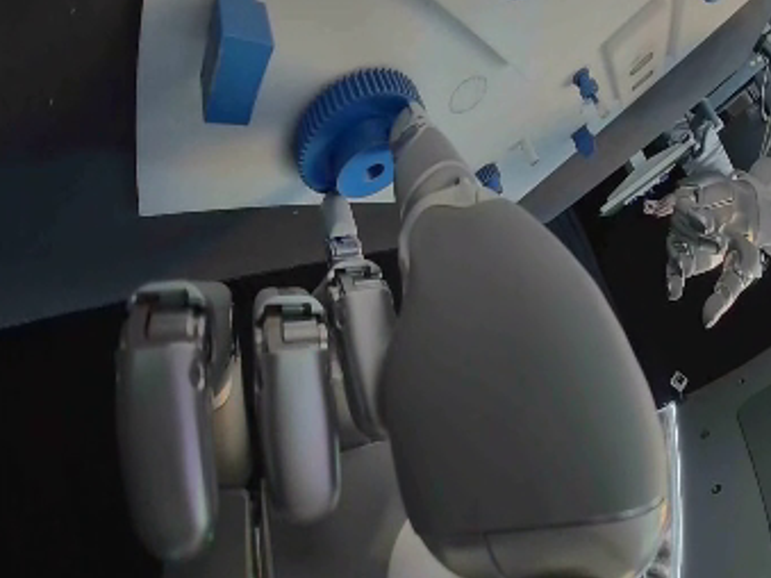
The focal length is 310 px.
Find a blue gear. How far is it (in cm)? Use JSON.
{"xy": [351, 130], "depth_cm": 11.3}
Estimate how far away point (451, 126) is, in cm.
17.0
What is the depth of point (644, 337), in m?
2.102
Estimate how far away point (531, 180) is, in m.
0.343
